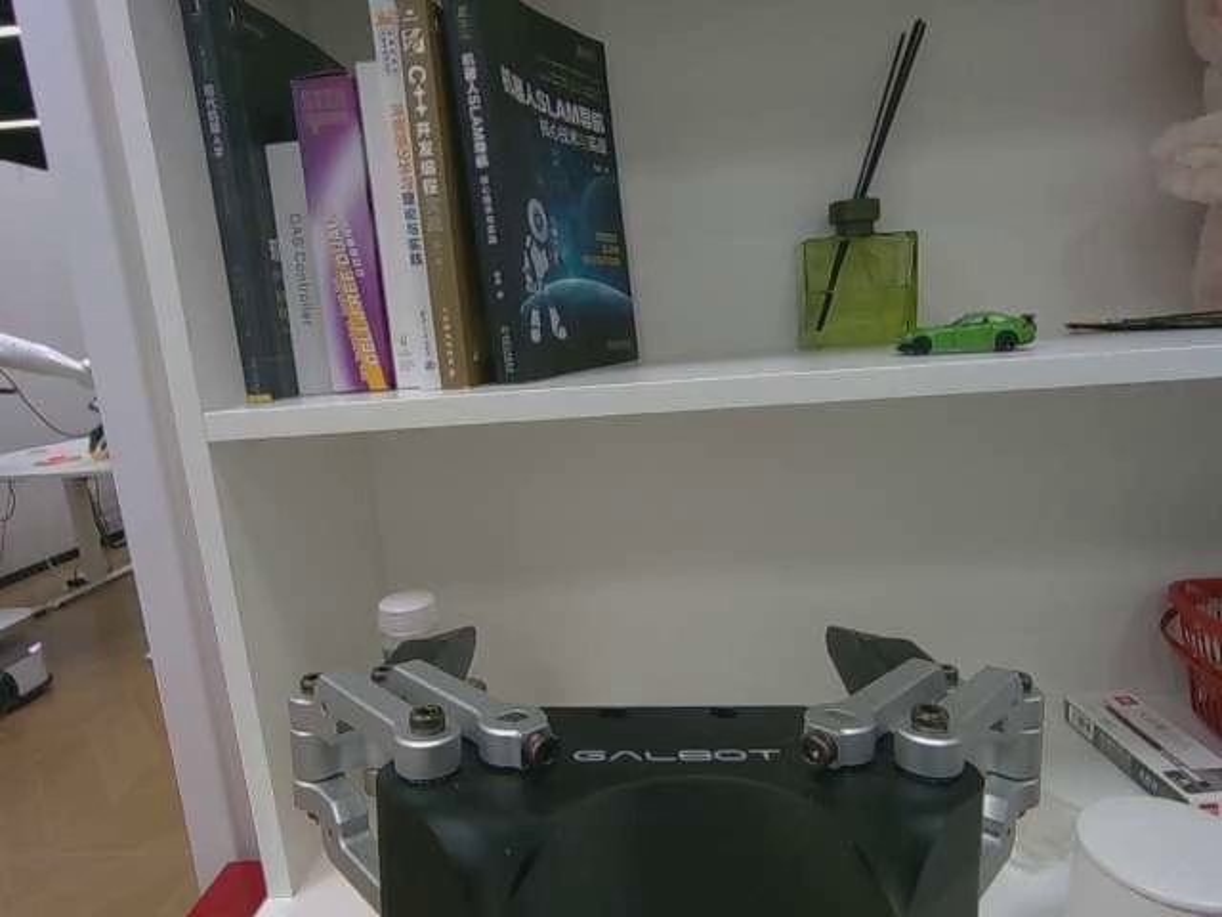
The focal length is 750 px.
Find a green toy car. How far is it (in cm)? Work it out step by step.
Location: (970, 335)
Endpoints: (909, 335), (1037, 330)
Size in pixels = sqrt((1037 - 909)^2 + (335 - 330)^2) = 128 px
Actual size ≈ 7.4 cm
Depth = focal length * actual size / size in pixels = 750 * 7.4 / 128 = 43.4 cm
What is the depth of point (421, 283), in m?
0.478
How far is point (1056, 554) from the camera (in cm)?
67.9
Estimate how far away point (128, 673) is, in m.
2.673
